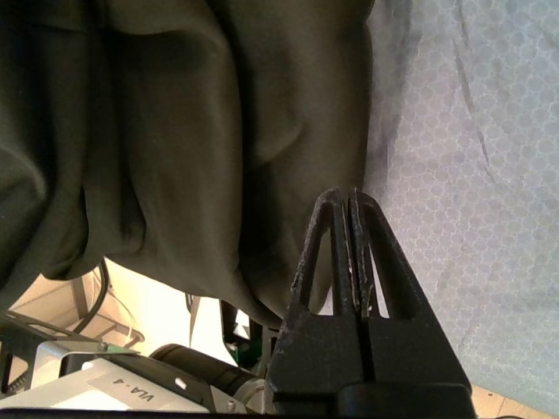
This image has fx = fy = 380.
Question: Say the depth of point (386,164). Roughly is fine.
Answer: 22 cm

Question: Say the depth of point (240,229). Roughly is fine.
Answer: 25 cm

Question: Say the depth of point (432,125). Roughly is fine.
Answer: 20 cm

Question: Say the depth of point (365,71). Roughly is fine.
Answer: 20 cm

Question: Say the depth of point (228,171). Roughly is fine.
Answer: 23 cm

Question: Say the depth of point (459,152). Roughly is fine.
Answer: 20 cm

